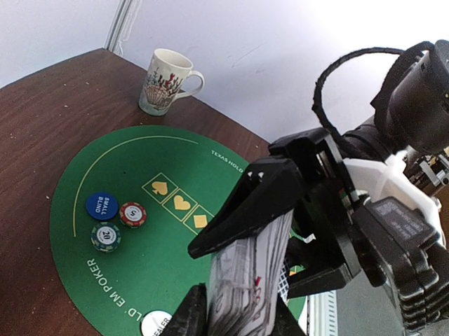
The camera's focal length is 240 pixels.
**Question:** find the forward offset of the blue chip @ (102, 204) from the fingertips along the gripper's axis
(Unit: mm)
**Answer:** 196 millimeters

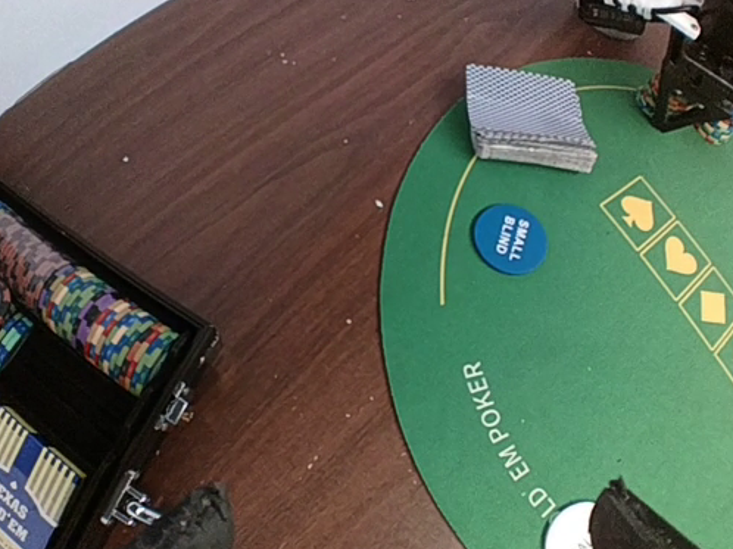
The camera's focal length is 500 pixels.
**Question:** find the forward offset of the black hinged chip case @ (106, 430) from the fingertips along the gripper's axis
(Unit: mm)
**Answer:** 99 millimeters

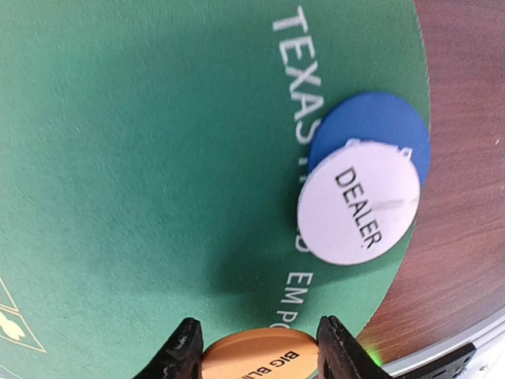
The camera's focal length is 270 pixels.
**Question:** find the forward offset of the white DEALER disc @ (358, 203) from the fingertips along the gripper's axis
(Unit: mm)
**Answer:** 14 millimeters

